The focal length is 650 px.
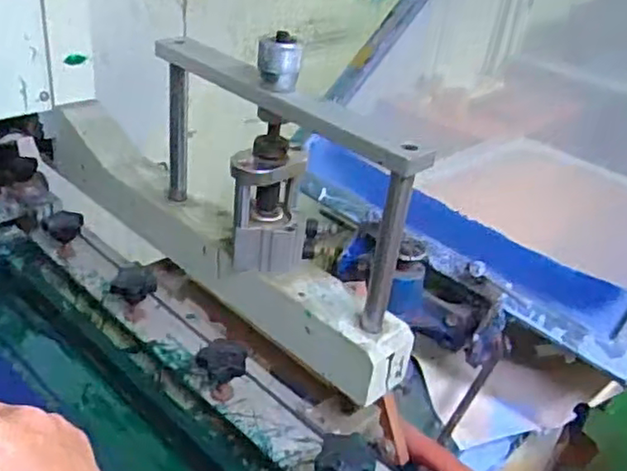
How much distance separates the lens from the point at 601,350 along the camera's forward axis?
39.04 inches

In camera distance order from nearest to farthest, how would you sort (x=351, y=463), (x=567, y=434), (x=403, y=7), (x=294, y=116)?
(x=351, y=463) < (x=294, y=116) < (x=403, y=7) < (x=567, y=434)

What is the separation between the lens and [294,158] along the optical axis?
0.635 meters

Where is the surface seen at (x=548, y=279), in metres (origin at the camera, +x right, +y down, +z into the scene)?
(0.391, 0.074, 1.078)

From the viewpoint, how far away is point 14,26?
2.552ft

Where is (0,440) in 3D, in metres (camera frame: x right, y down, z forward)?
(-0.147, 0.097, 0.304)

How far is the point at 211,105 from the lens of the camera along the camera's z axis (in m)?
1.562

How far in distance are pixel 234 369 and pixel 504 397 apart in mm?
710

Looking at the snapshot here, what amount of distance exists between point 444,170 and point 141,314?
125.8 centimetres

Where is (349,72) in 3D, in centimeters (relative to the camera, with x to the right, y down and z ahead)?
(8.0, -36.4, 143.9)

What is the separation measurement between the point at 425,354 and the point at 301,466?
62.8cm

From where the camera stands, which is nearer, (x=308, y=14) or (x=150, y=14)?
(x=150, y=14)

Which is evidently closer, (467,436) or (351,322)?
(351,322)

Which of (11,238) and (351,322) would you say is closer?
(351,322)

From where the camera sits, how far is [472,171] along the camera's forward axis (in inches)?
69.11

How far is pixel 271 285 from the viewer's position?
2.089 ft

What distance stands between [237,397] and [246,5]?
1286 mm

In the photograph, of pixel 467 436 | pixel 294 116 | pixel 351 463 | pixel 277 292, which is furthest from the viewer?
pixel 467 436

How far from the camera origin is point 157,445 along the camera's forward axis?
2.110 ft

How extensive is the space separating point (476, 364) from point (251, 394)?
563mm

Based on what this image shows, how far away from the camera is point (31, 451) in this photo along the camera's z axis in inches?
12.32

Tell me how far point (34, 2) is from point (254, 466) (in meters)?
0.601

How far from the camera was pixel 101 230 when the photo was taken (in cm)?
103.5
